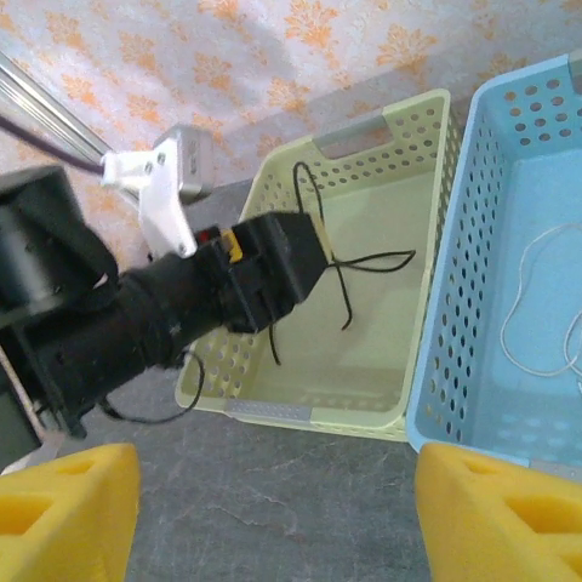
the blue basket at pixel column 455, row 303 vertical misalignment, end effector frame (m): down 0.074
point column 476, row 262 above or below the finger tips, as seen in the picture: above
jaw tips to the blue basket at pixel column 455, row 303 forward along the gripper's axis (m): 0.208
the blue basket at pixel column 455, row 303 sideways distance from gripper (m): right 0.118
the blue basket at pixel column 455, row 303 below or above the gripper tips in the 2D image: above
